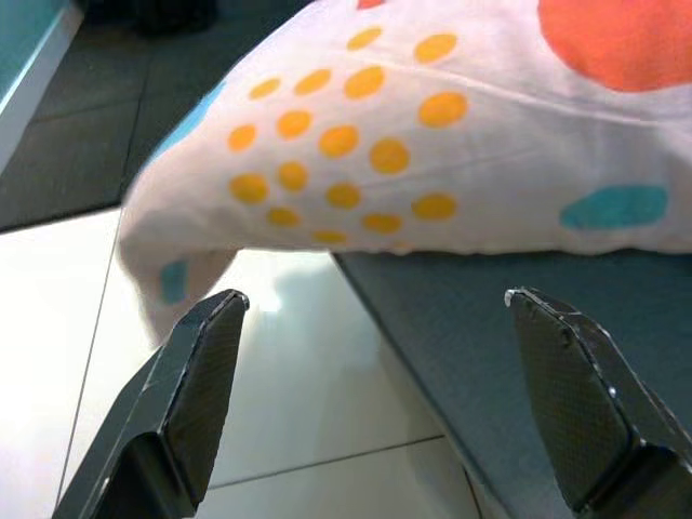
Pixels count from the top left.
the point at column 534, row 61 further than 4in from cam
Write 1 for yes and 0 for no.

1

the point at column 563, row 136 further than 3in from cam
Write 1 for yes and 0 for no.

1

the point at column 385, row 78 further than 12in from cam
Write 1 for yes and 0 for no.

0

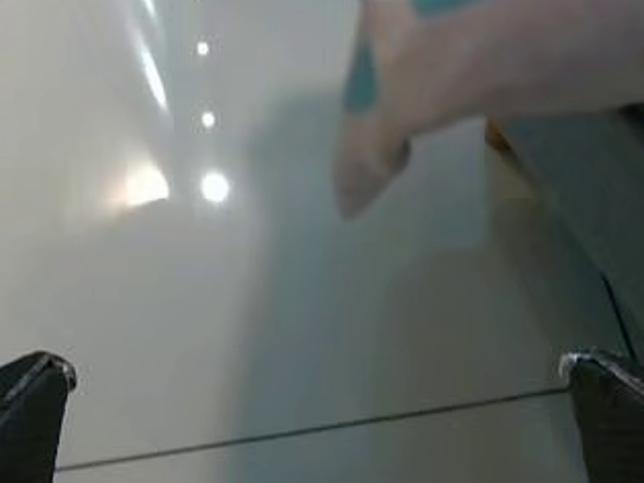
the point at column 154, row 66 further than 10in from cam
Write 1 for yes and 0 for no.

1

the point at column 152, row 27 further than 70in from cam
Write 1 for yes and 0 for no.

0

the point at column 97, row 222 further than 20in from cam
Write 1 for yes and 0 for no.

1

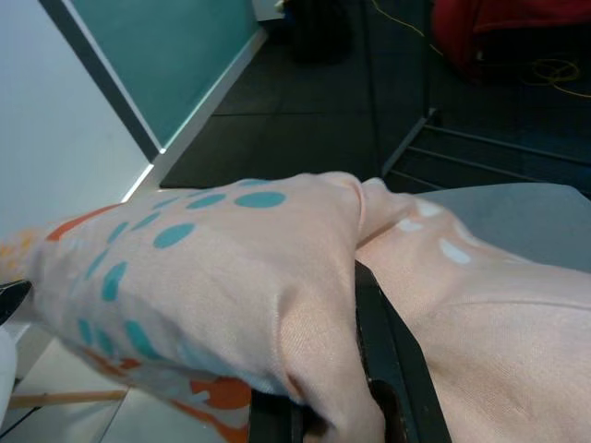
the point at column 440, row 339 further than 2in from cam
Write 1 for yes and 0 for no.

1

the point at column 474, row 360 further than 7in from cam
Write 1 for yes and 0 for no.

0

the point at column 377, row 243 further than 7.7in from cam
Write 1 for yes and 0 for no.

0

